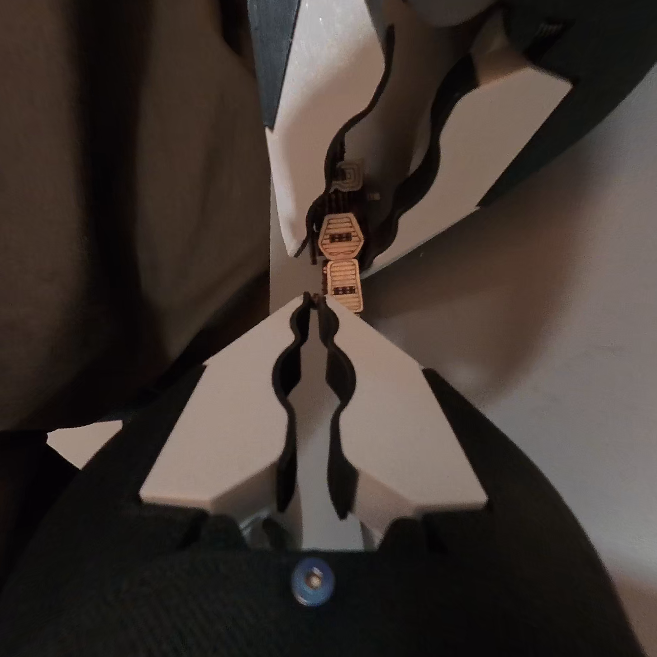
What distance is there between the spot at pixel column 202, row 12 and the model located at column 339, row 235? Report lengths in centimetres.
The distance is about 20.5 cm.
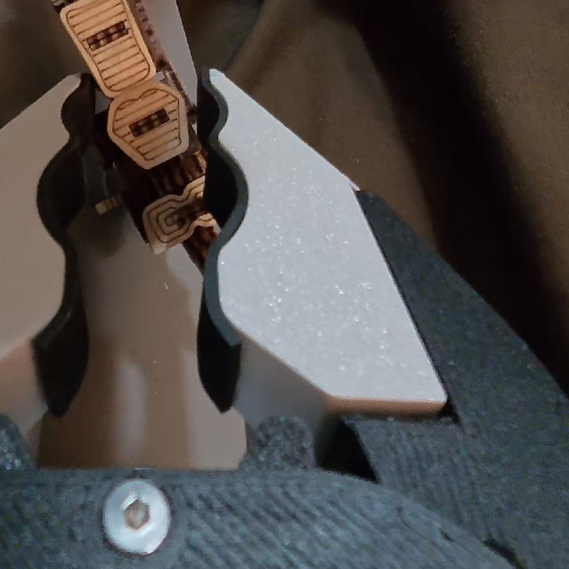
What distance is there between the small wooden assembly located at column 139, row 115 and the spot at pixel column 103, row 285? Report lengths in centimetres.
The distance is about 5.5 cm.
